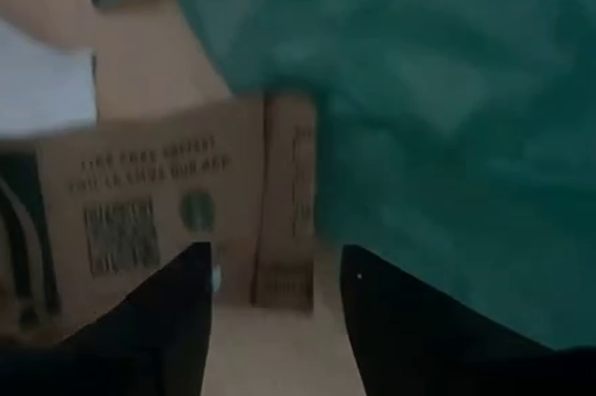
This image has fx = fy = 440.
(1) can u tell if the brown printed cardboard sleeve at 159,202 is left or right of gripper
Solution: left
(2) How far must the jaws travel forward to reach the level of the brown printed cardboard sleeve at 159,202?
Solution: about 2.8cm
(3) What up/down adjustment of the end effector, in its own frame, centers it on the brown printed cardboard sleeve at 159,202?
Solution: 0.5cm up
